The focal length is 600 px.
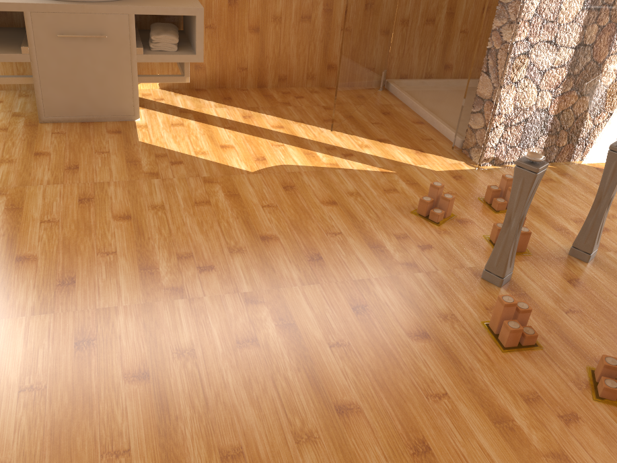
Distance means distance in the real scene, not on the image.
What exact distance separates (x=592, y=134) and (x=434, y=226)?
1.21m

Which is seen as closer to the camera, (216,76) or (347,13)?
(347,13)

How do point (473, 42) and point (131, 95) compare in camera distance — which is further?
point (473, 42)

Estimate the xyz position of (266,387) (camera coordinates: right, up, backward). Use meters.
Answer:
(-0.11, -0.42, -1.59)

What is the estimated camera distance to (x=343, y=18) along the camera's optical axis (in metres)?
3.62

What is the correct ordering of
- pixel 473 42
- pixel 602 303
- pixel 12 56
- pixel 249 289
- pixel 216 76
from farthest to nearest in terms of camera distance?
pixel 473 42, pixel 216 76, pixel 12 56, pixel 602 303, pixel 249 289

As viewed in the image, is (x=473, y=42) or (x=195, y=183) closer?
(x=195, y=183)

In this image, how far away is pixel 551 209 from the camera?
264 cm

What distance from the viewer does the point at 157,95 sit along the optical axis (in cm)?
341

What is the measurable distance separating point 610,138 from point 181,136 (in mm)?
2184

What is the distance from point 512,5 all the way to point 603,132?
2.99 ft

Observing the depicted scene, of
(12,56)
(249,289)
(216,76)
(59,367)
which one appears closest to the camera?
(59,367)

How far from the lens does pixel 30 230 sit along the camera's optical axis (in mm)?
2111

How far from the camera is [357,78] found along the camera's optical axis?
328cm

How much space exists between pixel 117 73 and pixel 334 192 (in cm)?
125

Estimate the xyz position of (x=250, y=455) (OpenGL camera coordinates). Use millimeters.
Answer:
(-136, -525, -1405)

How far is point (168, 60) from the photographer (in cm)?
294

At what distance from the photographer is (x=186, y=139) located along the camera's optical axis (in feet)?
9.55

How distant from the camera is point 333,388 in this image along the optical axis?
5.28 ft

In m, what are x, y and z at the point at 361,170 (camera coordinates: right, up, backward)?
(0.25, 0.29, -2.80)

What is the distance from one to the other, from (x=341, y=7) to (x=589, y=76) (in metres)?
1.48

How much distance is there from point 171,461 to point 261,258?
2.83 ft

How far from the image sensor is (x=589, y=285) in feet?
7.08
